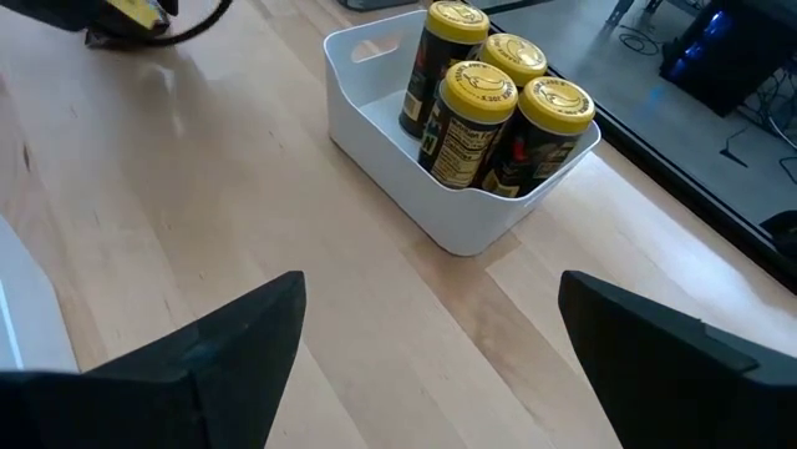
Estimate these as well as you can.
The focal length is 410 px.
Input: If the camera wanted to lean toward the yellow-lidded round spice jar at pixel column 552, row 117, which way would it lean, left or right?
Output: right
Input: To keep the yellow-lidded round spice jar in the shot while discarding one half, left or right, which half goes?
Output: left
